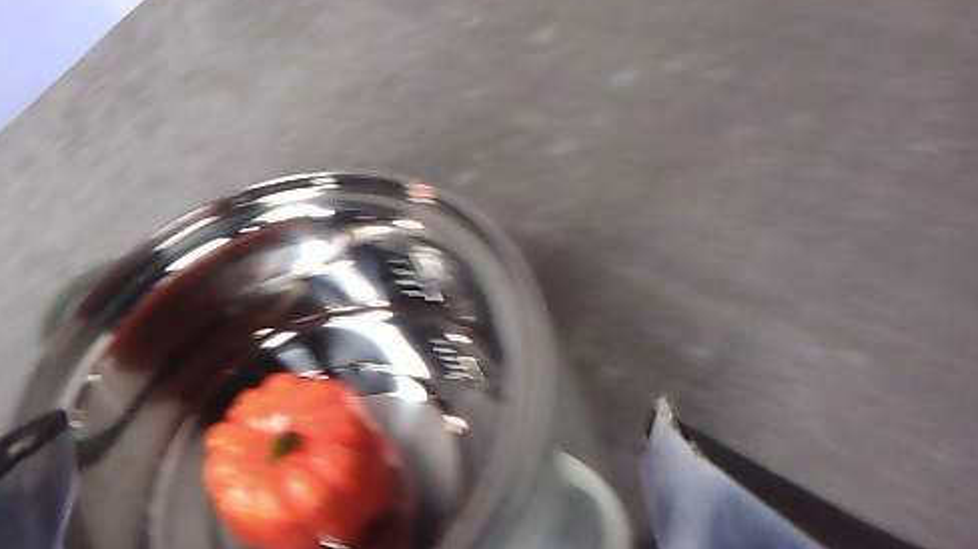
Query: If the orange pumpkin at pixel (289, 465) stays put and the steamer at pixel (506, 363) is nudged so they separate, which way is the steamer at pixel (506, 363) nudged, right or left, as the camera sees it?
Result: Right.
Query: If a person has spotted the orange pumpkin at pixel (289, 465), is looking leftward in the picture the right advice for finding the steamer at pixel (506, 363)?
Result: No.
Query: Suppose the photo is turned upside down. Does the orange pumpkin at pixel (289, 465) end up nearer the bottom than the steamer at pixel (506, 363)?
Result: No.
